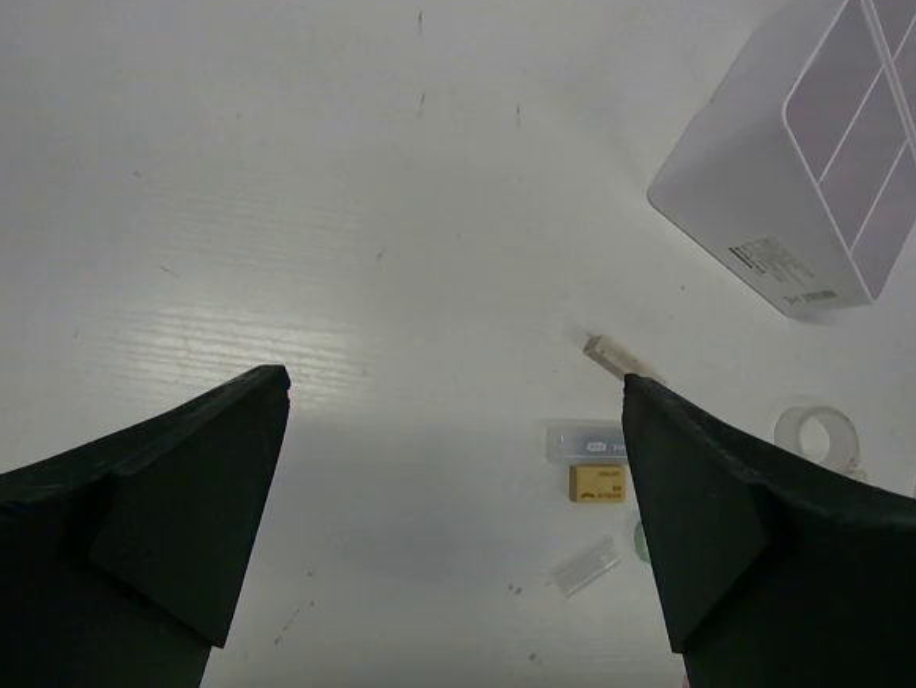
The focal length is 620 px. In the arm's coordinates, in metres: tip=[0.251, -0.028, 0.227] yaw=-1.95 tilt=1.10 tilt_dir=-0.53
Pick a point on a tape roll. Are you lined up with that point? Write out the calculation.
Tape roll: pixel (842, 455)
Spot straight below the gripper: (361, 414)
Offset right in the picture ≈ 0.326 m
Offset up in the picture ≈ -0.023 m
Picture right, in the arm's axes = (cos(yaw), sin(yaw)) = (cos(-1.95), sin(-1.95)) = (-0.370, -0.929)
Picture up, in the arm's axes = (-sin(yaw), cos(yaw)) = (0.929, -0.370)
Move = offset right × picture right + offset up × picture up = 0.326 × (-0.370, -0.929) + (-0.023) × (0.929, -0.370) = (-0.142, -0.294) m
Goal = tip + move = (0.251, -0.028) + (-0.142, -0.294) = (0.109, -0.322) m
Length of the move = √((-0.142)² + (-0.294)²) = 0.326 m
Lined up (within 0.02 m)? 0.326 ≥ 0.02, so no
